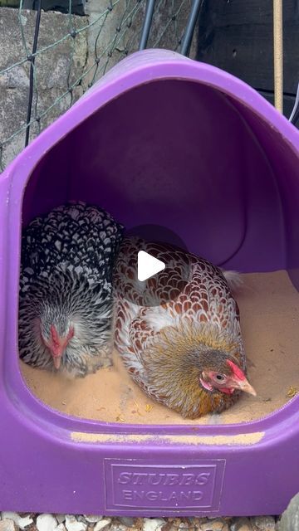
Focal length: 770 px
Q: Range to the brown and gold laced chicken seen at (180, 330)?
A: 1.146 m
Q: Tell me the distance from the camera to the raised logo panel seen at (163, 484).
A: 1.040 m
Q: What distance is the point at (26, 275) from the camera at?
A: 1.202 m
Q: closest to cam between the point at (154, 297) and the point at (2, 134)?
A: the point at (154, 297)
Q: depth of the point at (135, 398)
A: 1.156 m
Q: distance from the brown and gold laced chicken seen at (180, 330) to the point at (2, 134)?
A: 0.612 m
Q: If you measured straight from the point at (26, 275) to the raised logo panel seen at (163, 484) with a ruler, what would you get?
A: 0.386 m
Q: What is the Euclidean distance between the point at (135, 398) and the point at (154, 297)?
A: 0.158 m
